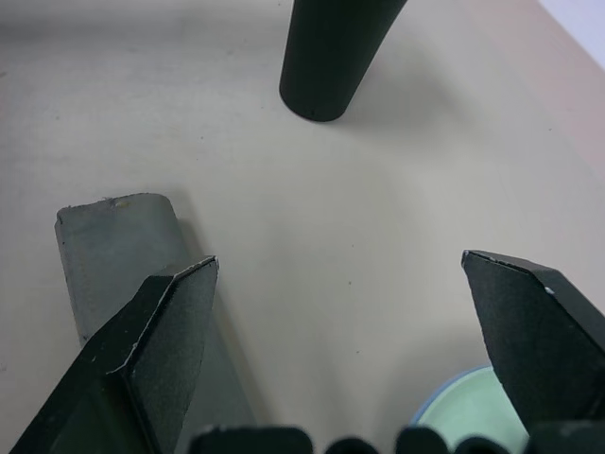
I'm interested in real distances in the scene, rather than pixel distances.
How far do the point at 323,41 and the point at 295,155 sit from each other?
7.6cm

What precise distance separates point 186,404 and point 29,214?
0.556 feet

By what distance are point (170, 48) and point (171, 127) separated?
0.274 feet

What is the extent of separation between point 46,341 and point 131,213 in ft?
0.226

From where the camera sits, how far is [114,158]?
0.224 m

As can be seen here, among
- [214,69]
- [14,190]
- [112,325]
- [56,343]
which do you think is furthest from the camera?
[214,69]

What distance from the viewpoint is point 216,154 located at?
246mm

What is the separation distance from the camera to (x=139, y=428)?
0.063 meters

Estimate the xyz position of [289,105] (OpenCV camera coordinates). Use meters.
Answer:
(-0.006, -0.091, 0.281)

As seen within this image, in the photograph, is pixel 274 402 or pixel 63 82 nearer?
pixel 274 402

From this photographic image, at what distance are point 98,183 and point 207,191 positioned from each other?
6.1cm

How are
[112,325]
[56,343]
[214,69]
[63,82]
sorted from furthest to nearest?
[214,69], [63,82], [56,343], [112,325]

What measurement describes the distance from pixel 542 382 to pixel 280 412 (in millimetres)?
133

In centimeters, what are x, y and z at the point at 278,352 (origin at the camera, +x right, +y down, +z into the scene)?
(-1.0, 6.5, 19.2)

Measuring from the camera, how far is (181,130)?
0.248 m

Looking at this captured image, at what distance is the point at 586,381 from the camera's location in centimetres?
6.2

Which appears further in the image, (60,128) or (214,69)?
(214,69)

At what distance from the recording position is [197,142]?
247mm

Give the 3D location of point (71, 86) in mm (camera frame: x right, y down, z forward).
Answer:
(-148, -92, 242)

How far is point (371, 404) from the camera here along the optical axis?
190mm

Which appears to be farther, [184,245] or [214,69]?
[214,69]

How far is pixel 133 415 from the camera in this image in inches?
2.43

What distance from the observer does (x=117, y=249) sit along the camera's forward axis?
0.172 metres
